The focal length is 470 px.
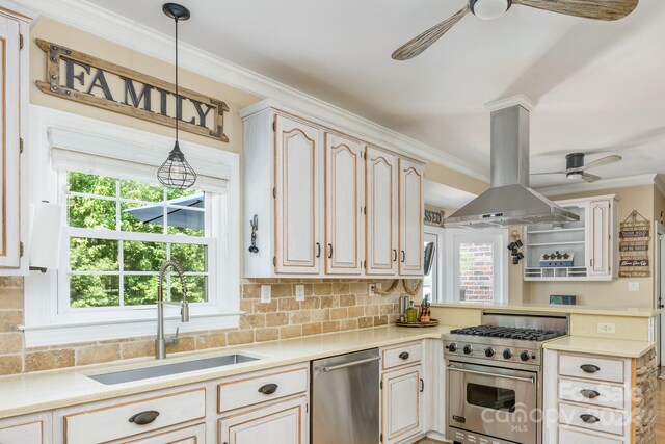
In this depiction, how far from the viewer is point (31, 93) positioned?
2.16m

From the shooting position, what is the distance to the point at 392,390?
10.6ft

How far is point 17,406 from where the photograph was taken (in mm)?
1571

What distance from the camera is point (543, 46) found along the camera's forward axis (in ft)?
8.77

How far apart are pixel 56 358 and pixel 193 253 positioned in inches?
36.3

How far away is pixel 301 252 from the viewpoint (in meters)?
3.01

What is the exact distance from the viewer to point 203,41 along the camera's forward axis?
8.71ft

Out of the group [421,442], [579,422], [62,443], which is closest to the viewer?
[62,443]

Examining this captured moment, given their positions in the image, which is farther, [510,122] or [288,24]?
[510,122]

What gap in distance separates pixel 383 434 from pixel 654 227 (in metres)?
4.98

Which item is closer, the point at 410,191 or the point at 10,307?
the point at 10,307

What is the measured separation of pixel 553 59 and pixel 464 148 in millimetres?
2064

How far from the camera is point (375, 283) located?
4141mm

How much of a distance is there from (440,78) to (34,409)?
9.29 ft

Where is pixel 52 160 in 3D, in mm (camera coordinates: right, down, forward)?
(-1315, -288, 2205)

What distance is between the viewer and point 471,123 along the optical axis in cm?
407

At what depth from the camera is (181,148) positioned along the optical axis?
2715 mm

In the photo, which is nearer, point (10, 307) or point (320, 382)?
point (10, 307)

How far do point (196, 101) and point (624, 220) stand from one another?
232 inches

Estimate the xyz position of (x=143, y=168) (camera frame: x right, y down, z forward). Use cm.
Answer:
(-103, -29, 255)

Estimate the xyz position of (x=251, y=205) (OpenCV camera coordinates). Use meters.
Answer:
(-0.51, -0.10, 2.95)

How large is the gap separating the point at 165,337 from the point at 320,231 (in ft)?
3.82

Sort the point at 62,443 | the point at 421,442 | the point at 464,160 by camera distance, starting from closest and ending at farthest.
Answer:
1. the point at 62,443
2. the point at 421,442
3. the point at 464,160
